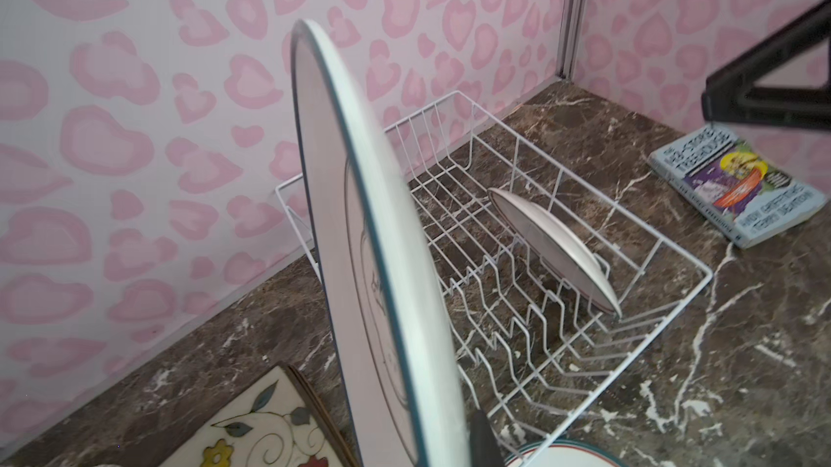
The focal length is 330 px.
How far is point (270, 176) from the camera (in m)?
0.488
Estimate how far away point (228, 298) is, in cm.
52.0
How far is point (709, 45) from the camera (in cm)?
58.5
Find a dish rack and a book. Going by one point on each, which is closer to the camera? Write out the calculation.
Dish rack: at (543, 352), depth ≈ 41.7 cm
Book: at (739, 190), depth ≈ 49.9 cm
Comparison: 41.7 < 49.9
Closer to the camera: dish rack
